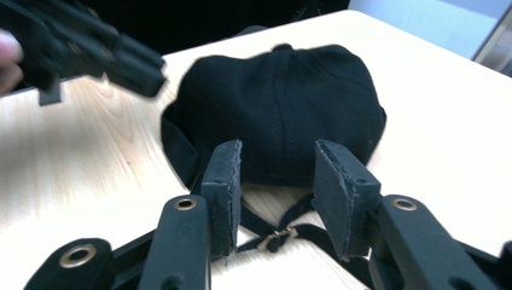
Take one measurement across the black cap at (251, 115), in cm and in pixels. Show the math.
Actual span ≈ 18.0 cm
Opposite edges: (162, 116), (384, 114)
Apparent span = √((384 − 162)² + (116 − 114)²) = 222 px
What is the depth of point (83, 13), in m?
0.199
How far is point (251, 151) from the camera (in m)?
0.162
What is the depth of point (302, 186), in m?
0.168
